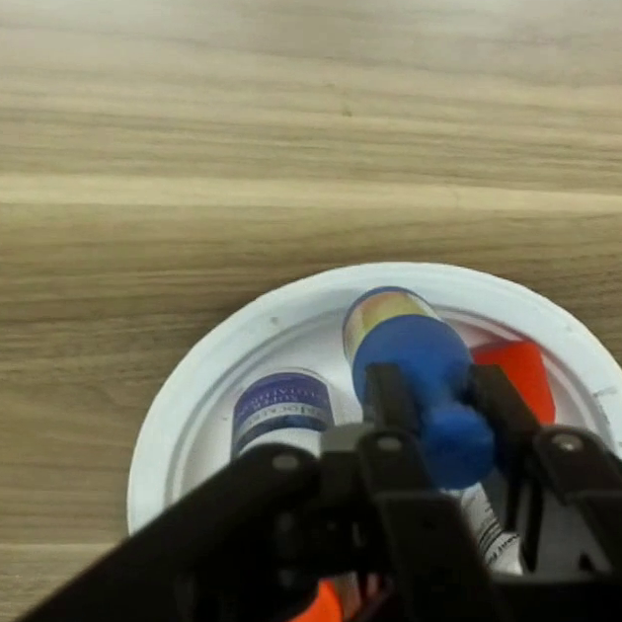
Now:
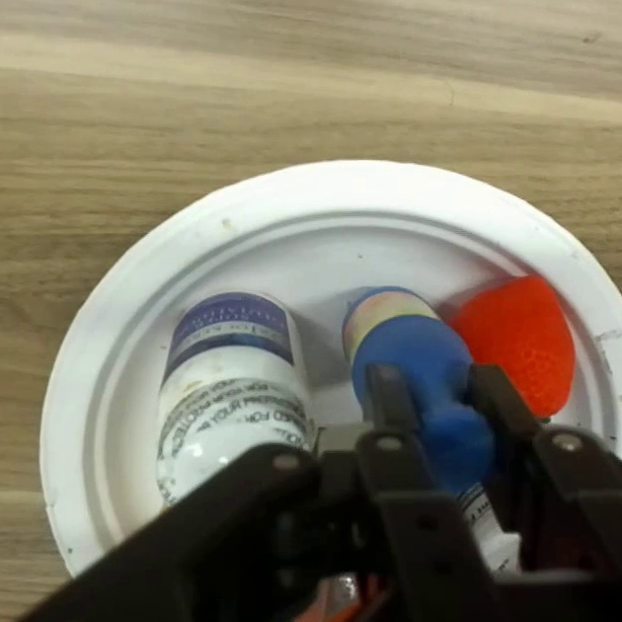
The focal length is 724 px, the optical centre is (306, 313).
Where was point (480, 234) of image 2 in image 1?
[484, 314]
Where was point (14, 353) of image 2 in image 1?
[103, 430]
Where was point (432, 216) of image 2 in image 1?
[446, 304]
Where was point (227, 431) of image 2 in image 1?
hidden
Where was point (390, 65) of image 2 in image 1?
[404, 178]
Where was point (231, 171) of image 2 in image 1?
[275, 272]
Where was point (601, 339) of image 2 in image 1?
[598, 395]
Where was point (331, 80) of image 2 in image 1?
[355, 194]
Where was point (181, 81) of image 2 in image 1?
[231, 203]
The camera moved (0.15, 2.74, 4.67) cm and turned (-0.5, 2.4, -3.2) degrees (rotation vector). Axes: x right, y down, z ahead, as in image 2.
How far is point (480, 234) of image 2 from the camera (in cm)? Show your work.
Same point in image 1: (484, 314)
Lens distortion: small
Corrected for the turn = (484, 314) rotated by (0.5, -2.4, 3.2) degrees = (452, 317)
Shift in y = 317 - 234 = 83 px
Pixels from centre = 317 - 313 = 4 px
Depth = (focal length × move down - pixels from centre × move ahead) / shift = (724 × 2.74 - 4 × 4.67) / 83 = (1983.76 - 18.68) / 83 = 1965.08 / 83 = 23.7 cm
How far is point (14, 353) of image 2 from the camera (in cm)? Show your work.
Same point in image 1: (103, 430)
Lens distortion: small
Corrected for the turn = (103, 430) rotated by (0.5, -2.4, 3.2) degrees = (64, 413)
Shift in y = 413 - 353 = 60 px
Pixels from centre = 413 - 313 = 100 px
Depth = (focal length × move down - pixels from centre × move ahead) / shift = (724 × 2.74 - 100 × 4.67) / 60 = (1983.76 - 467) / 60 = 1516.76 / 60 = 25.3 cm
